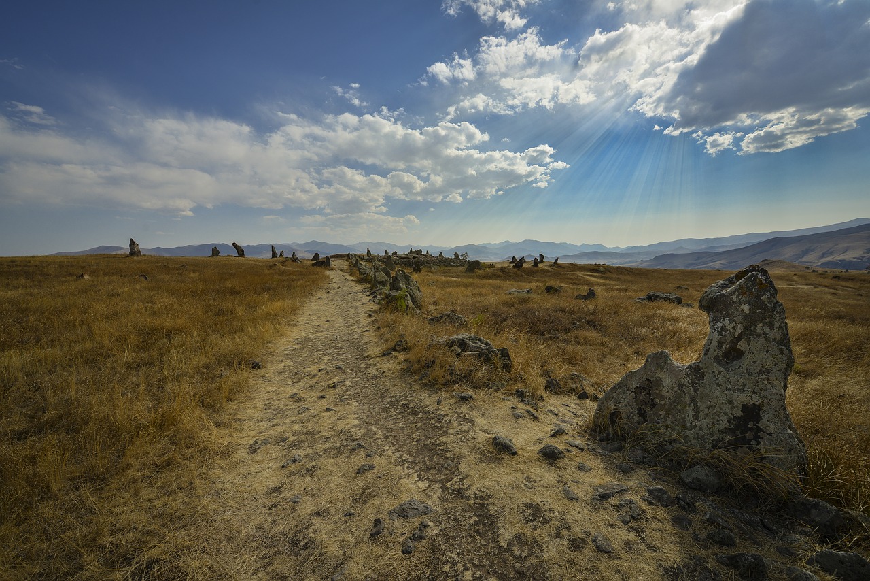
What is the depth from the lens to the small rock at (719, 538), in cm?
291.2
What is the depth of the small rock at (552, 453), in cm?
436.7
